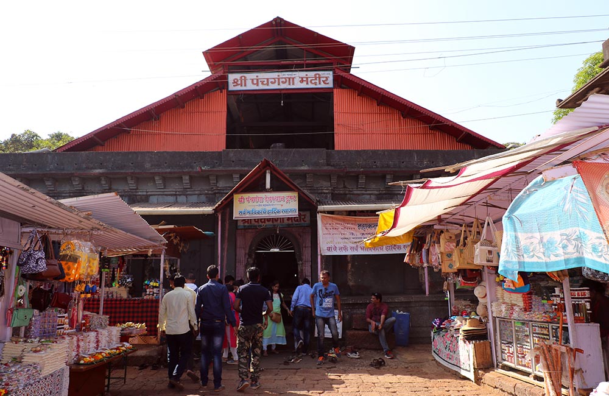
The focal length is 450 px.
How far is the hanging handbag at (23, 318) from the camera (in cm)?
595.3
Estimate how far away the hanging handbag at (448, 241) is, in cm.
759.4
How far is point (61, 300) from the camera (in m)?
6.535
